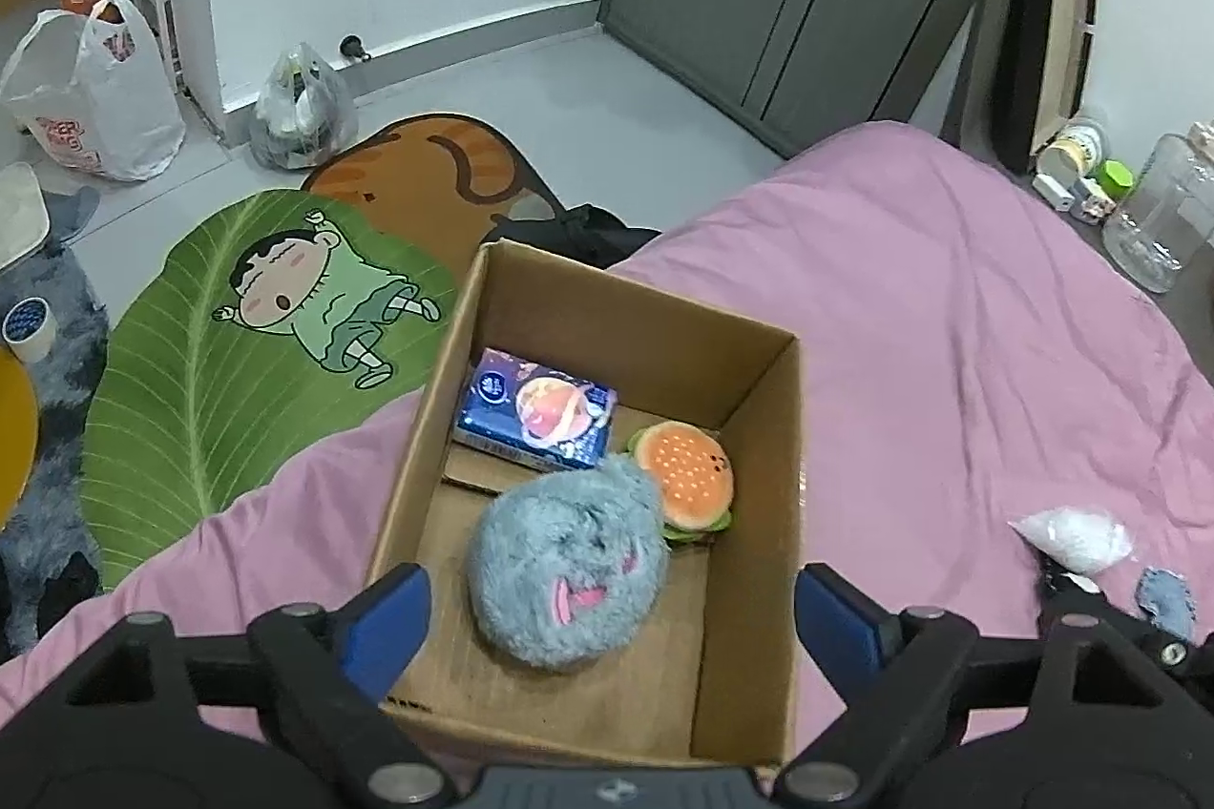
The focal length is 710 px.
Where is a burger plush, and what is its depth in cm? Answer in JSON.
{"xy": [683, 475], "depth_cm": 32.3}
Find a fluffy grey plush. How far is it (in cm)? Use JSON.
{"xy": [565, 561], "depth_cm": 26.6}
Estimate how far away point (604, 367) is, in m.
0.350
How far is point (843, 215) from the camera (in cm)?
50.8
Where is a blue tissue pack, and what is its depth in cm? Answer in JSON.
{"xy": [536, 411], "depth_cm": 33.2}
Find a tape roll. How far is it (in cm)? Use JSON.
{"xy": [28, 328], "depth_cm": 73.3}
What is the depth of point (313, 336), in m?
0.880
